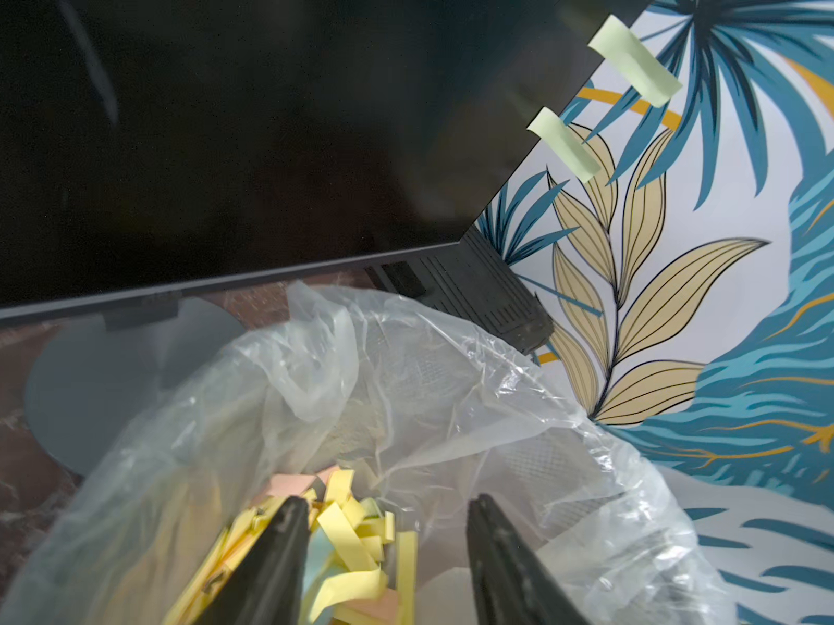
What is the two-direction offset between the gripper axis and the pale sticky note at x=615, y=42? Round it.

Right: 6in / up: 5in.

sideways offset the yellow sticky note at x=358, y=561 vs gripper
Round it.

Left: 1in.

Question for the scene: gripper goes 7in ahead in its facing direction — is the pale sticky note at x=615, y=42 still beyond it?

Yes.

